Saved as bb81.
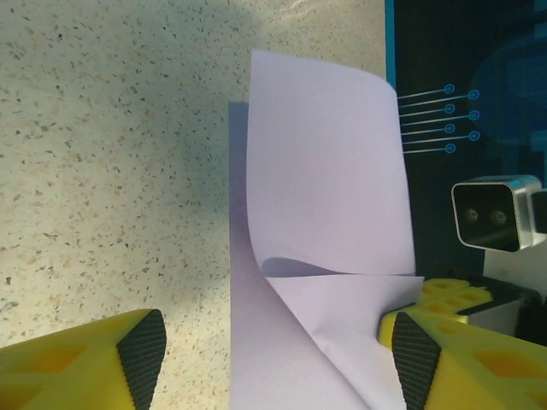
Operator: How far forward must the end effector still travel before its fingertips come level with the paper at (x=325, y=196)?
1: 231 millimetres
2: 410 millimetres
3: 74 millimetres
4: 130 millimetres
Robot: 3: 74 millimetres
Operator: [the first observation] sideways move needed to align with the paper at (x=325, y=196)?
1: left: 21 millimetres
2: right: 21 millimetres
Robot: 2: right: 21 millimetres
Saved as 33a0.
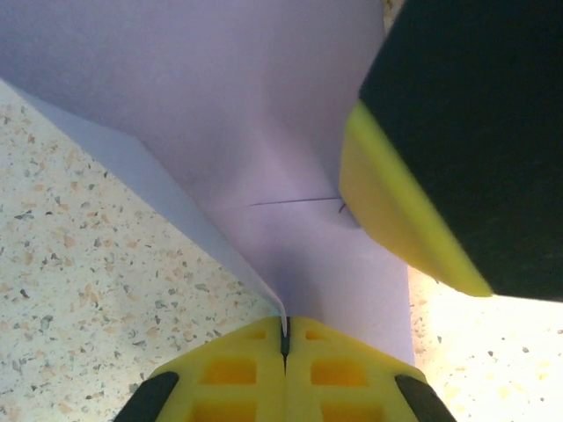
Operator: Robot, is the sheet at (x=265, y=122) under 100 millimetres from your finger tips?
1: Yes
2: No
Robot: 1: Yes
